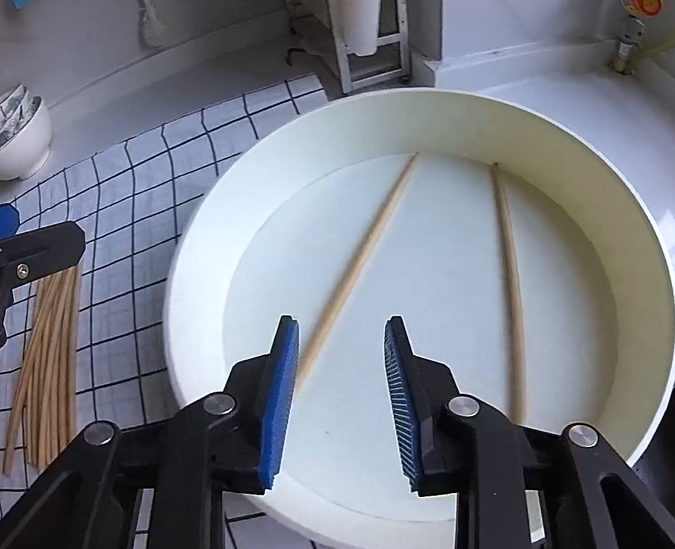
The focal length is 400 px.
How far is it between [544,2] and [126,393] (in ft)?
1.796

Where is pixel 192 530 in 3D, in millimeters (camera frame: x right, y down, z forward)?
(-22, 40, 49)

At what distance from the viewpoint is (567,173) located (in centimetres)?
24.1

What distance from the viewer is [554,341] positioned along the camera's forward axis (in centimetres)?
21.5

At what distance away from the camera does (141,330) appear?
28.5cm

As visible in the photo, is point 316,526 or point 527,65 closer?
point 316,526

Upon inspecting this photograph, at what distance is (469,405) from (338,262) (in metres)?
0.191

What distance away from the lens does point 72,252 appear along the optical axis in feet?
0.450

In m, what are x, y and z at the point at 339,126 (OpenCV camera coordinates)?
(0.002, -0.109, 0.278)

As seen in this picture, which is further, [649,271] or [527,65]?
[527,65]

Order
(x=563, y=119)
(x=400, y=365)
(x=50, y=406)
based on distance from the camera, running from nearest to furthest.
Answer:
(x=400, y=365) < (x=50, y=406) < (x=563, y=119)

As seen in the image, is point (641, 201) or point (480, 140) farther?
point (480, 140)

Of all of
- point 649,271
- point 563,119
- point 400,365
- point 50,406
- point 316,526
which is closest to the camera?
point 400,365

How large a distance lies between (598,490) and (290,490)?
0.164 m

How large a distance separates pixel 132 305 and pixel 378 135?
244 mm

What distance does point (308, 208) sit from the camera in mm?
291

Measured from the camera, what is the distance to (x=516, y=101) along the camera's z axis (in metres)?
0.365

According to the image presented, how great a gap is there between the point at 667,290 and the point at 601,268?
70 millimetres

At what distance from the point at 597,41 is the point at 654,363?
43.3 cm

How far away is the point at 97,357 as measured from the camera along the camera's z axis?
0.277 m

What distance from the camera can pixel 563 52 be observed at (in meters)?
0.361

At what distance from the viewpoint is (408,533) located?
15.8cm

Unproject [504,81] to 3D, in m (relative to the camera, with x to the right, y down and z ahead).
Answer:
(0.188, -0.213, 0.376)
